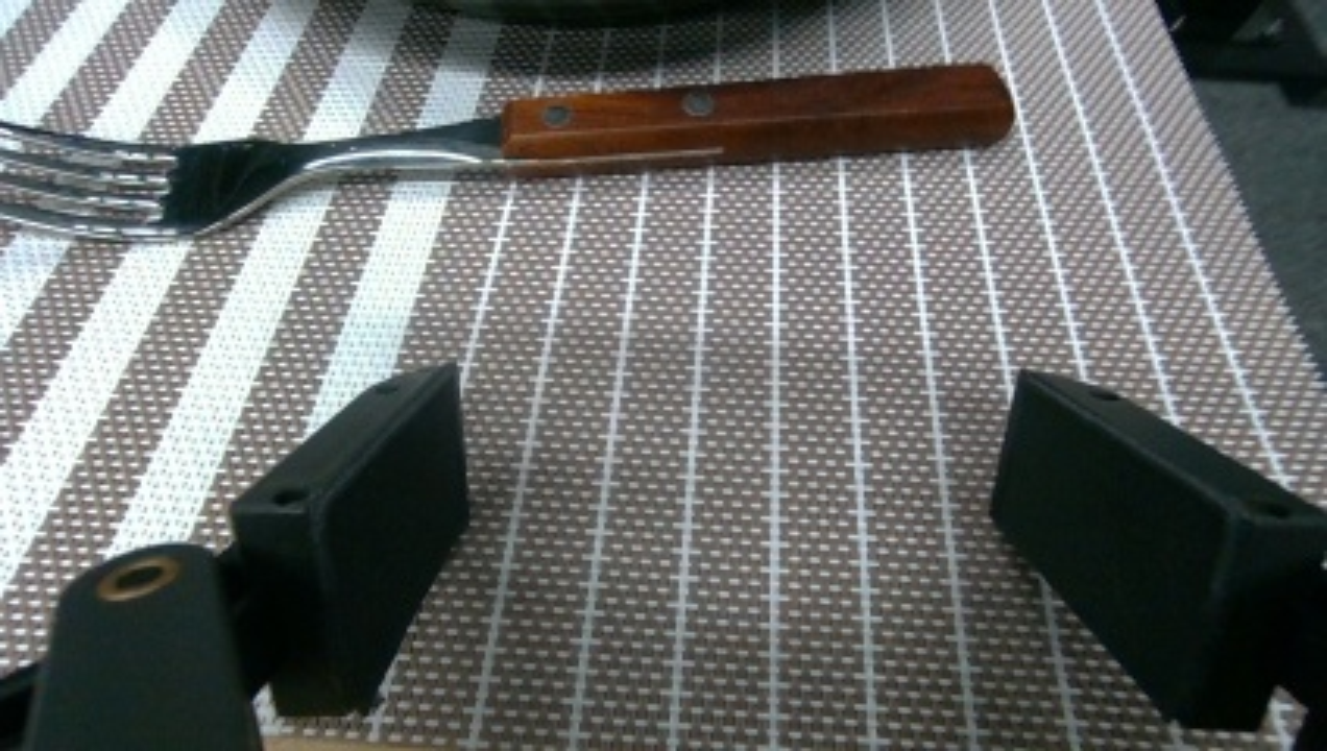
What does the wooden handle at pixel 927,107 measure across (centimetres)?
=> 1.5 cm
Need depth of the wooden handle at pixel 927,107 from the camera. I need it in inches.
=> 5.1 in
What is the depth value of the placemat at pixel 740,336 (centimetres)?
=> 11.6 cm
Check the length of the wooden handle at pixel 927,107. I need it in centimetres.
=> 9.8 cm
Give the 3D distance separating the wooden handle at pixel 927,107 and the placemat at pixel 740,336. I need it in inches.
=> 2.4 in
